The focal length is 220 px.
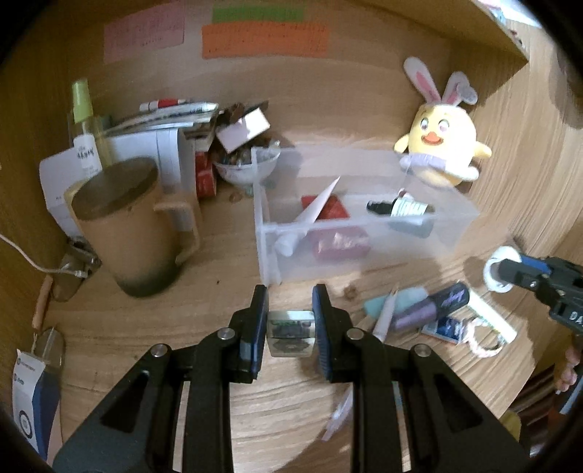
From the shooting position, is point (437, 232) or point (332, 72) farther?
point (332, 72)

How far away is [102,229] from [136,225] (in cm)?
2.9

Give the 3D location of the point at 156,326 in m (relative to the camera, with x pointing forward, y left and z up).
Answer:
(0.170, 0.126, -0.085)

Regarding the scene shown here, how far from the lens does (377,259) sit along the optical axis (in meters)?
0.221

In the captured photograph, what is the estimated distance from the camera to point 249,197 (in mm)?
330

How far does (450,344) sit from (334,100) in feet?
1.368

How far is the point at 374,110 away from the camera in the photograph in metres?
0.385

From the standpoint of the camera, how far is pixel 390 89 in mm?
355

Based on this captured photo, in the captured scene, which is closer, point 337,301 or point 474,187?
point 337,301

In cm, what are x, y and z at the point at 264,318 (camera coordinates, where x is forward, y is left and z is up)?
(9.6, 1.2, -3.8)

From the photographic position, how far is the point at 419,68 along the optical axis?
30.0cm

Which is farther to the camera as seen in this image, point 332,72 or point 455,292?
point 332,72

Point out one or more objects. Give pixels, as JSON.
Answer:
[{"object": "small clear packet", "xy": [290, 331]}, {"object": "clear bin", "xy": [364, 255]}]

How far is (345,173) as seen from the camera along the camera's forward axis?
31.9cm

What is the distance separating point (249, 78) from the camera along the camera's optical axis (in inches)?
11.70

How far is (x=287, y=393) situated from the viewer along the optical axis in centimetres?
13.9

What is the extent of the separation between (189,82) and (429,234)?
0.402 metres

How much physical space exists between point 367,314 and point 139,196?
21.2 cm
